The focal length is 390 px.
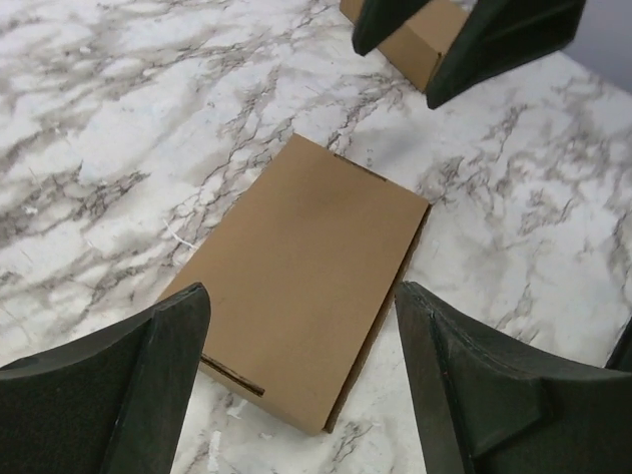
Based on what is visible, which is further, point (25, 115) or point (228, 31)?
point (228, 31)

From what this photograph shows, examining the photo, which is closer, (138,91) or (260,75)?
(138,91)

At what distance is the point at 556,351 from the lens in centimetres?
30.8

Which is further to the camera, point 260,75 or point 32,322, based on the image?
point 260,75

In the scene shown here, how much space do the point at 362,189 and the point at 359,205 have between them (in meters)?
0.017

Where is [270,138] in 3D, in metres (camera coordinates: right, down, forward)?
(-0.044, -0.095, 0.383)

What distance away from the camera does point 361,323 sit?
0.264 m

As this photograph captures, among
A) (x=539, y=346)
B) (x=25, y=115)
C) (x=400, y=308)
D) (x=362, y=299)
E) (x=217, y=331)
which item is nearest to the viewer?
(x=400, y=308)

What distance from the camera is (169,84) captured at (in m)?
0.404

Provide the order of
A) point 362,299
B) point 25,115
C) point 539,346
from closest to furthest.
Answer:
point 362,299
point 539,346
point 25,115

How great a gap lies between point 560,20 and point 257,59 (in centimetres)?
32.5

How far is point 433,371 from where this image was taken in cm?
10.3

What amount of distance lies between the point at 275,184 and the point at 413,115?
0.204 metres

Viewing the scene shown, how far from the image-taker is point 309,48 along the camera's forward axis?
468 millimetres

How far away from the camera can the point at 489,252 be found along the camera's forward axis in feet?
1.148

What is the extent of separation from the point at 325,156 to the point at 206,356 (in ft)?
0.613

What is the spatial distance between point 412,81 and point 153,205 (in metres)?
0.321

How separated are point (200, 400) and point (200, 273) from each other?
8.3cm

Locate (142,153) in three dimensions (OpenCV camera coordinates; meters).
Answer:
(-0.155, -0.074, 0.353)

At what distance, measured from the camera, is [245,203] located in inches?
11.84

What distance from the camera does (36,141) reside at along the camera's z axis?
34.4 cm

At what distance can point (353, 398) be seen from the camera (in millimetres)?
269

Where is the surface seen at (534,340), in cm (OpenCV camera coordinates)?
(17.6, 8.3, 31.1)
